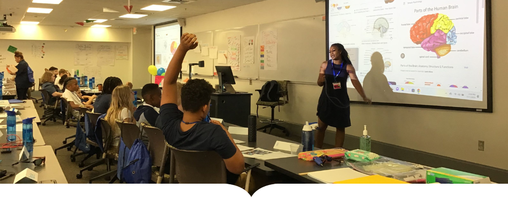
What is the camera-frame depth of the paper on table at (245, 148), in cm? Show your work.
Edge pixels: (236, 144), (254, 148)
Real size across the line of sight ~ 11.4 cm
Size in the image = sqrt((254 - 236)**2 + (148 - 144)**2) = 18 px
Focal length ~ 400 px
Distance = focal length * real size / size in the image = 400 * 11.4 / 18 = 253.3 cm
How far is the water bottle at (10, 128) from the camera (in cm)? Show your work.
Edge pixels: (10, 110), (11, 142)
Real size across the line of sight ~ 22.0 cm
Size in the image = sqrt((11 - 10)**2 + (142 - 110)**2) = 32 px
Distance = focal length * real size / size in the image = 400 * 22.0 / 32 = 275.0 cm
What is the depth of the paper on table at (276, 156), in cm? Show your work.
Edge pixels: (255, 158), (296, 155)
Real size across the line of sight ~ 24.1 cm
Size in the image = sqrt((296 - 255)**2 + (158 - 155)**2) = 41 px
Distance = focal length * real size / size in the image = 400 * 24.1 / 41 = 235.1 cm
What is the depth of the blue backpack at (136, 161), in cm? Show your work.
Edge pixels: (137, 138), (137, 183)
Real size across the line of sight ~ 31.8 cm
Size in the image = 183 - 138 = 45 px
Distance = focal length * real size / size in the image = 400 * 31.8 / 45 = 282.7 cm
